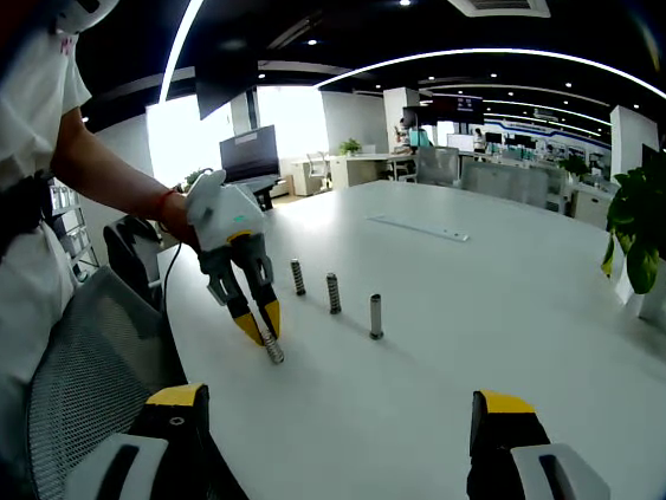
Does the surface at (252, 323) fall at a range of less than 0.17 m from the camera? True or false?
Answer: False
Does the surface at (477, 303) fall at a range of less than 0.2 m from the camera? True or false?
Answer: False
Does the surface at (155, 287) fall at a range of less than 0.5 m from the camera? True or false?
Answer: False
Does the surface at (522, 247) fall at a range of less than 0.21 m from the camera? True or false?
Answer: False
